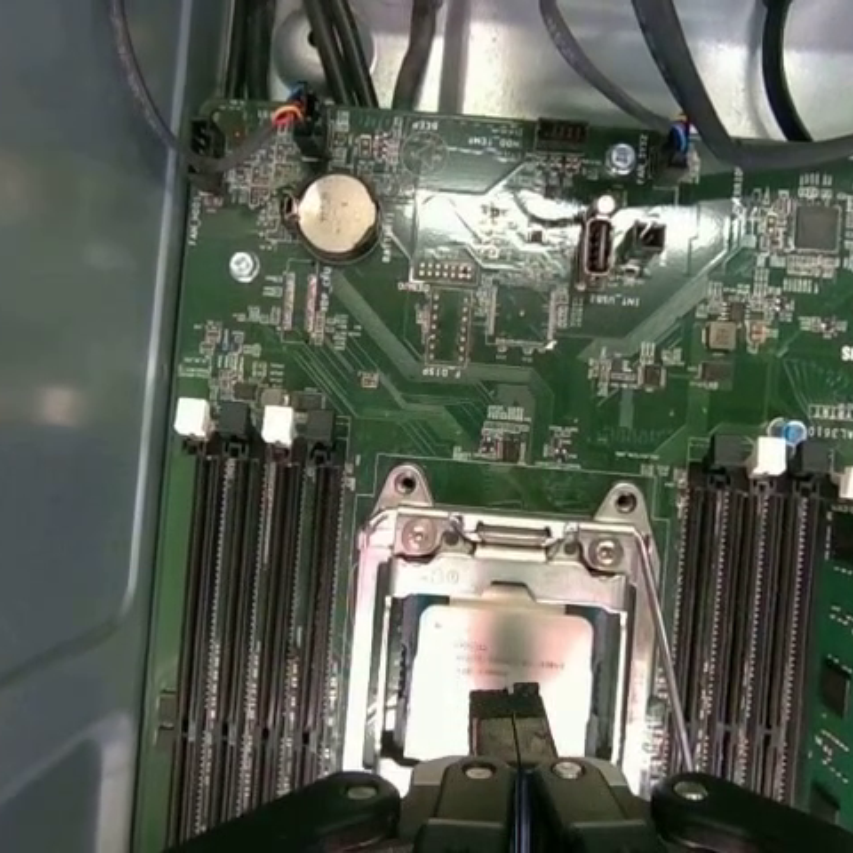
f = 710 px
The true width of the chip at column 816, row 221 is 12 mm.
